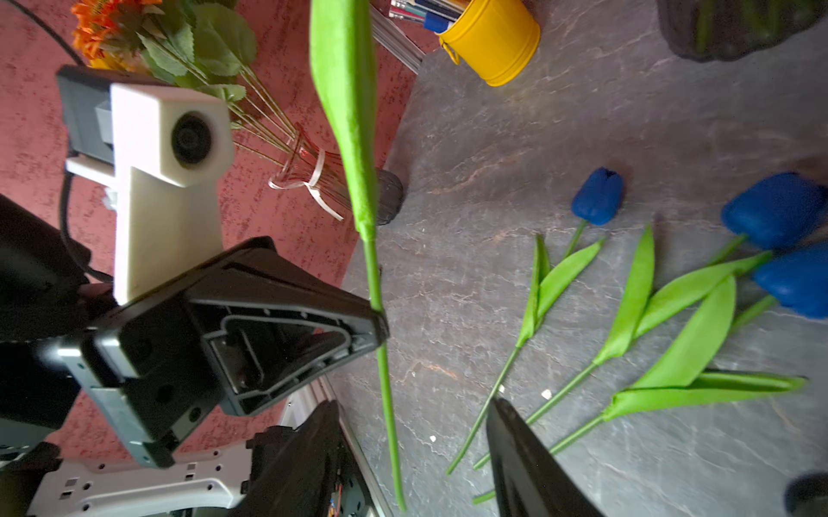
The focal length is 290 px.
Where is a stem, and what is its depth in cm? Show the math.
Pixel: (470, 438)
Edges: (449, 475), (521, 343)
Size in pixels = √((521 - 449)² + (475 - 343)²) = 150 px
Real size ≈ 16.2 cm
Distance = focal length × real size / size in pixels = 290 × 16.2 / 150 = 31.3 cm
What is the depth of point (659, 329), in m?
0.218
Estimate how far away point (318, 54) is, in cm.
8.7
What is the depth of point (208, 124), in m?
0.120
